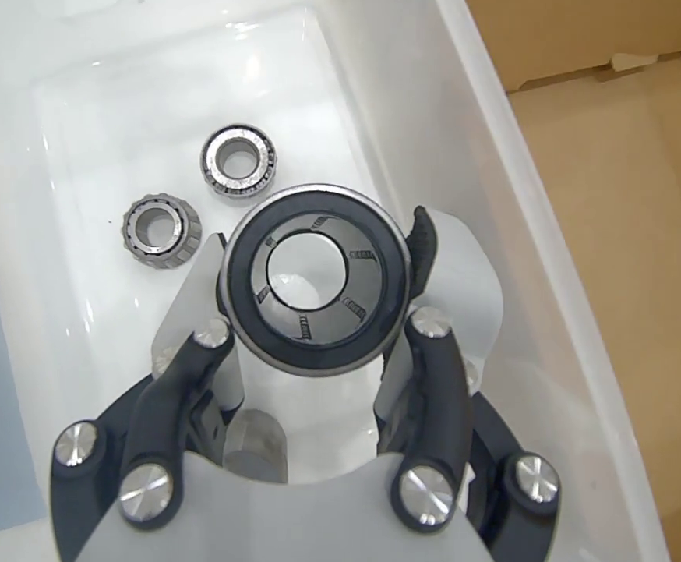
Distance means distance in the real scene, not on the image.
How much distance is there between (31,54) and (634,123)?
34.2 cm

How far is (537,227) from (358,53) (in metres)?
0.132

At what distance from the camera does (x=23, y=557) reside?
0.582ft

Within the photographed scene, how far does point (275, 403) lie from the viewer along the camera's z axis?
0.632 feet

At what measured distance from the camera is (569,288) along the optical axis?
0.110 metres

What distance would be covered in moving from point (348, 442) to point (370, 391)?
27 millimetres

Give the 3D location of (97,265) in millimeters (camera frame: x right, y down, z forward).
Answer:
(-127, -7, 182)

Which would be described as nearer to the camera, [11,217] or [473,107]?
[473,107]

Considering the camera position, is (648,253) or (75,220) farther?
(648,253)

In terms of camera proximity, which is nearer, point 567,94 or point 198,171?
point 198,171

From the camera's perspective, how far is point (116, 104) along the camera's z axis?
18.4 cm

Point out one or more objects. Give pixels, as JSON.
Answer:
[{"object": "clear plastic bin", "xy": [518, 169]}, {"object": "black seal", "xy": [315, 288]}]

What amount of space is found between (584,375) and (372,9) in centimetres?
15.8

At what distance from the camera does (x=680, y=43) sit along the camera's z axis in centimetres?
20.4

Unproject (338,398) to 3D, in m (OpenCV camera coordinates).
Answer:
(-0.002, 0.059, 0.196)

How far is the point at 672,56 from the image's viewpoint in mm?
219

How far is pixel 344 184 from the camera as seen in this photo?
0.198 m

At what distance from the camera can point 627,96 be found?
215 mm
